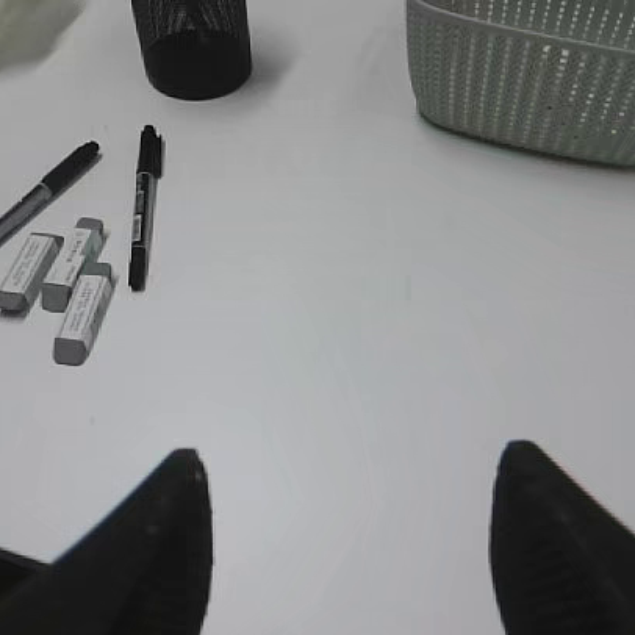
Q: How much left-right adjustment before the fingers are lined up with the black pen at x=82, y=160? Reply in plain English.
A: 167 mm to the left, approximately.
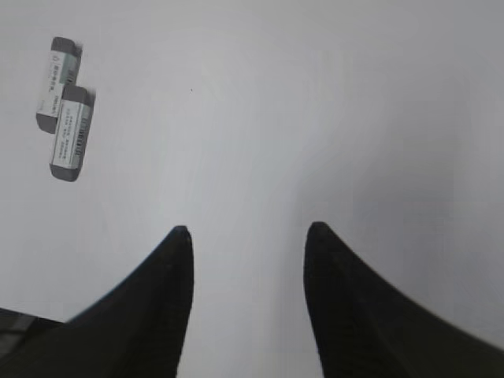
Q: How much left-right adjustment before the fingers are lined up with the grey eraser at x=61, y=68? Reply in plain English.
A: 126 mm to the left, approximately.
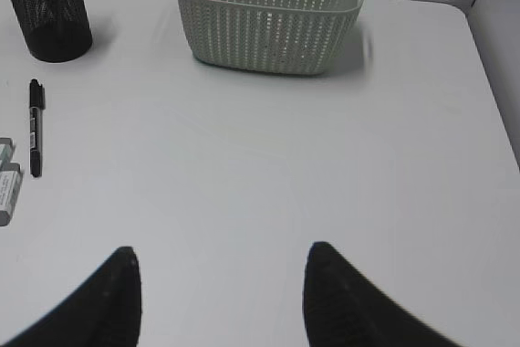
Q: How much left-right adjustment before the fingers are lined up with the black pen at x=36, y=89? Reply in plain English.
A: 199 mm to the left, approximately.
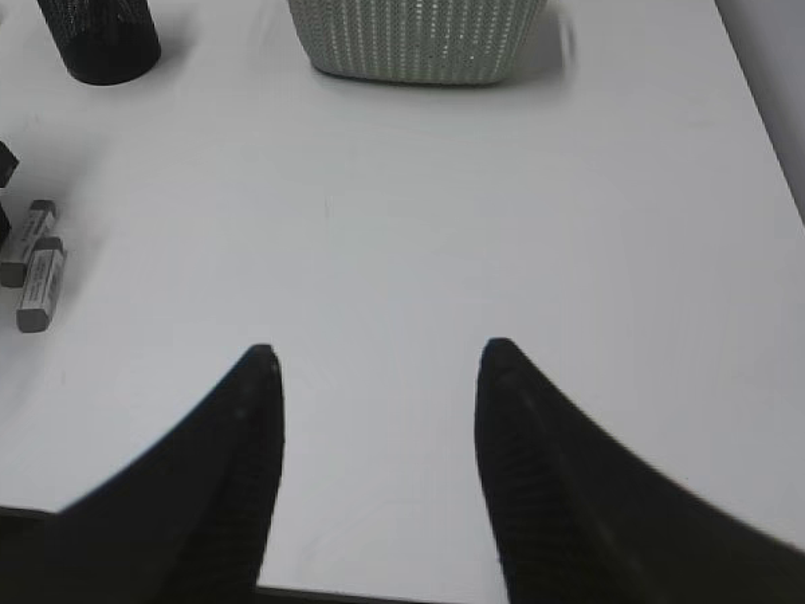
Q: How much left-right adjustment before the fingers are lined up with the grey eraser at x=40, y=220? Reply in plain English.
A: 218 mm to the left, approximately.
